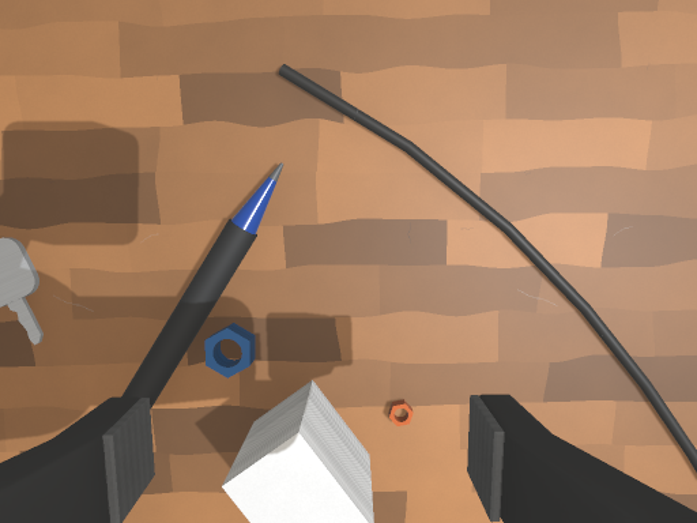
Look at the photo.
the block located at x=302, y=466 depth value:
0.15 metres
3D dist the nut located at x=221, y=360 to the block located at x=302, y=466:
0.06 metres
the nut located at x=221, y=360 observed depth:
0.19 metres
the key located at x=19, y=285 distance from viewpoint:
0.19 metres
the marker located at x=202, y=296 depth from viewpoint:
0.18 metres
